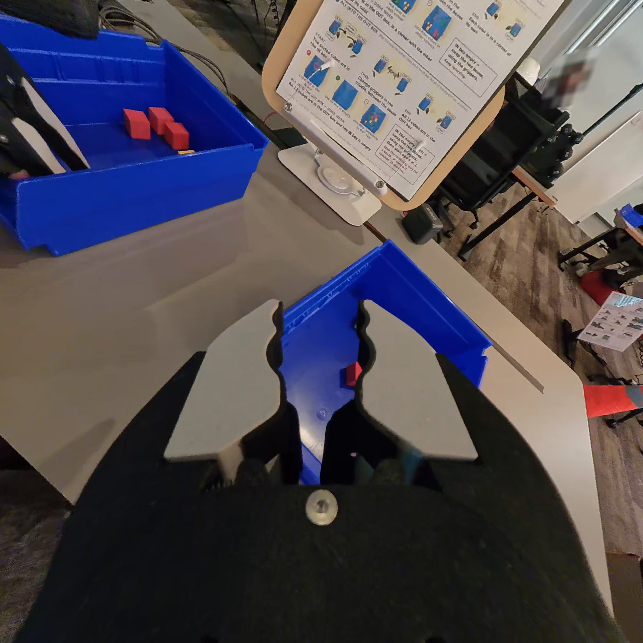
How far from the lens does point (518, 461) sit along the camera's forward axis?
6.2cm

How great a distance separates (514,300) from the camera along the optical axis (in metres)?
2.401

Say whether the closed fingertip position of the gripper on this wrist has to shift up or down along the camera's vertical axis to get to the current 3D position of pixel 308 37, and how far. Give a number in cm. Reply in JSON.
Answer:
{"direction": "up", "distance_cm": 42.6}

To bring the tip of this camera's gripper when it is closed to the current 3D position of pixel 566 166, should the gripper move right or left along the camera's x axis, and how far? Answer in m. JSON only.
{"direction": "right", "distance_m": 4.265}

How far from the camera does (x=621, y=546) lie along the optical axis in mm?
1505

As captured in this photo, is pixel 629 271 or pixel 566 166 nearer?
pixel 629 271

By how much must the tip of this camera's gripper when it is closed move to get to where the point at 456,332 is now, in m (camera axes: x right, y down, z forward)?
(0.202, 0.024, 0.257)

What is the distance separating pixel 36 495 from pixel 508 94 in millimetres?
2370

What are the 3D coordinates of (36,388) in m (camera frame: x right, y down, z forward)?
(-0.238, 0.056, 0.225)

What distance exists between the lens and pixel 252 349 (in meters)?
0.094

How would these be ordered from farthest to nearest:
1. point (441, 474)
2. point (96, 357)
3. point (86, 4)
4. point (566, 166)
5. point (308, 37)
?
point (566, 166) > point (308, 37) > point (96, 357) > point (86, 4) > point (441, 474)

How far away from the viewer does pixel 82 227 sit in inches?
10.62

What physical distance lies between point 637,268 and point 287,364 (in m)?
4.754

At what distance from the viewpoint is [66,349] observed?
24.7cm

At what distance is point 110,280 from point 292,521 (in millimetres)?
342

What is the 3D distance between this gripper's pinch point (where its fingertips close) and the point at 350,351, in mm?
257

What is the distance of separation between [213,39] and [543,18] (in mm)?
3006

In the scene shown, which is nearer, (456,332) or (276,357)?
(276,357)

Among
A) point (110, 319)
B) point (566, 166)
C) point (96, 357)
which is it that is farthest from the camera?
point (566, 166)

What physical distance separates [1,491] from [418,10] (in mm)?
793

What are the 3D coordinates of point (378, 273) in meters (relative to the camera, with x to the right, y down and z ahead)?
(0.090, -0.075, 0.425)

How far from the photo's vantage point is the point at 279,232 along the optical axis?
0.448 meters

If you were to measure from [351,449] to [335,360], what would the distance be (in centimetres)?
12.7

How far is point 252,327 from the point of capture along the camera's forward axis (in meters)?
0.105

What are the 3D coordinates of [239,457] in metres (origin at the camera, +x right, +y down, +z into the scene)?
(-0.020, 0.032, 0.064)

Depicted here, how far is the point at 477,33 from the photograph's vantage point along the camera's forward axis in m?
0.391

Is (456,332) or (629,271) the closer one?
(456,332)
